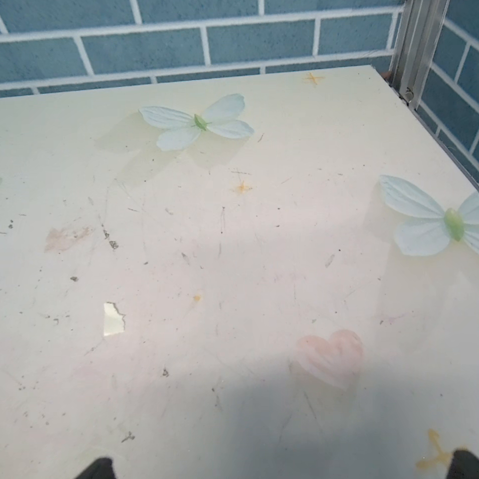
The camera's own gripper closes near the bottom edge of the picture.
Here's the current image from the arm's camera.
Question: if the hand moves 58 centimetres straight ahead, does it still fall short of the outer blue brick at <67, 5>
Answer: Nope

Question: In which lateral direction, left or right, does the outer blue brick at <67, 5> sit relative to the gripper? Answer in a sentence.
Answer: Relative to the gripper, the outer blue brick at <67, 5> is on the left.

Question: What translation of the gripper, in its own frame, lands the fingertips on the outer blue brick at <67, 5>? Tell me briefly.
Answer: Move 19.7 centimetres left, 15.6 centimetres up and 32.6 centimetres forward.

